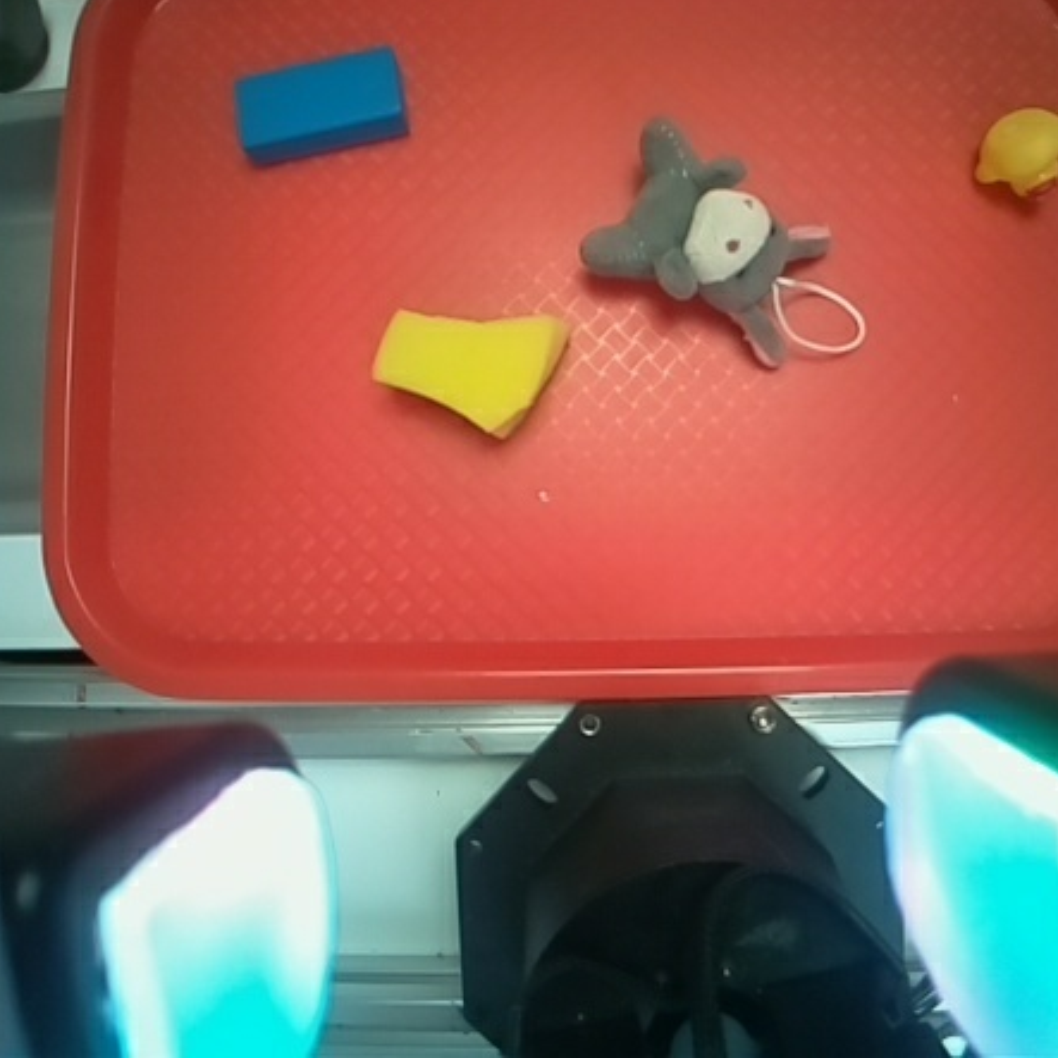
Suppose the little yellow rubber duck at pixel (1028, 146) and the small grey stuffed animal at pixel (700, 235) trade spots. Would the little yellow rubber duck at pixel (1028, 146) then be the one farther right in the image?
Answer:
no
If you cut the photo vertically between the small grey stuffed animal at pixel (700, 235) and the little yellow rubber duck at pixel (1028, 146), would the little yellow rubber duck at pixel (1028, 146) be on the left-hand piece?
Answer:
no
